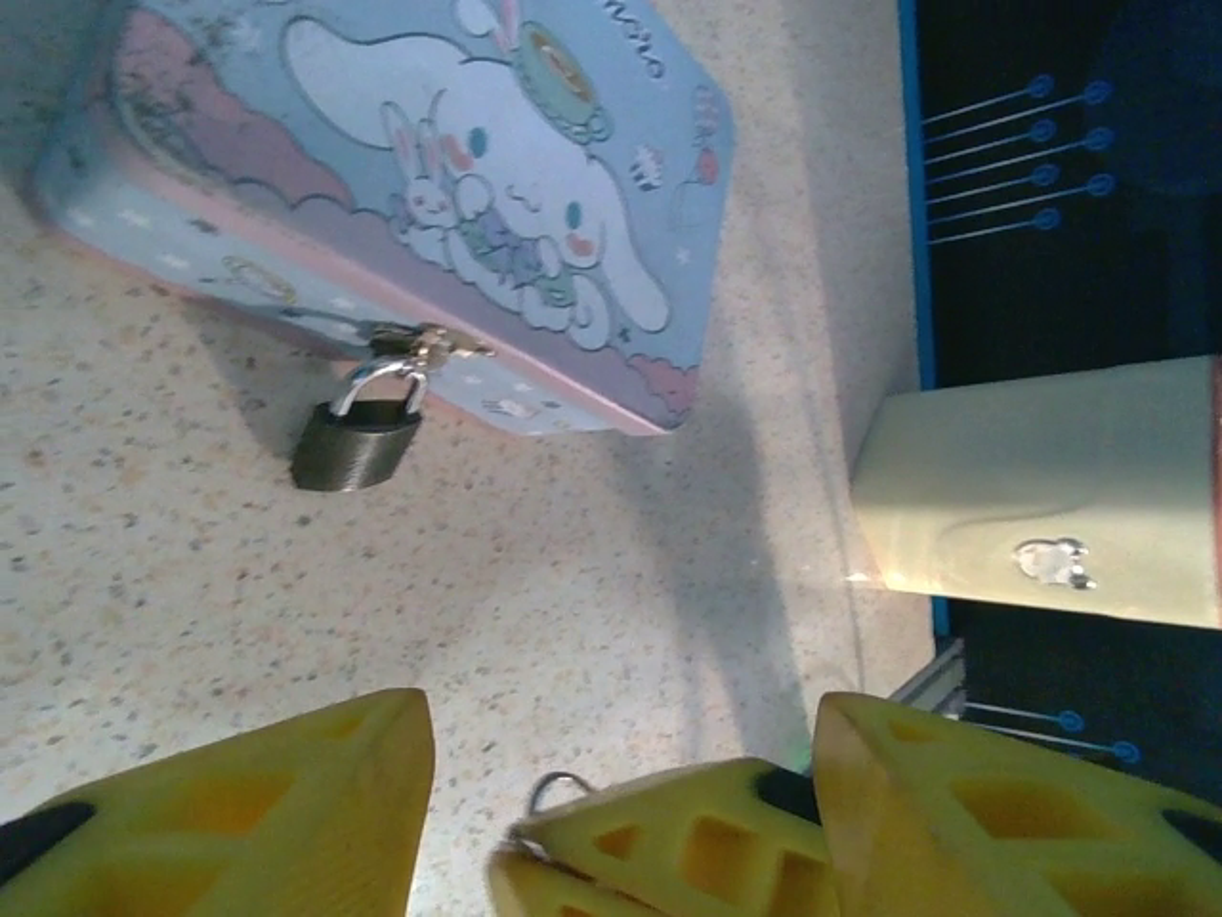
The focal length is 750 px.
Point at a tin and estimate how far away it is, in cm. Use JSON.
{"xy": [231, 134], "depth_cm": 13.7}
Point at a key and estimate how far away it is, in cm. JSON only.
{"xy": [550, 788], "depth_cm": 29.3}
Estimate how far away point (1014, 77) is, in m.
0.628
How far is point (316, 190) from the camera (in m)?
0.150
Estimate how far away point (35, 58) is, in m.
0.175
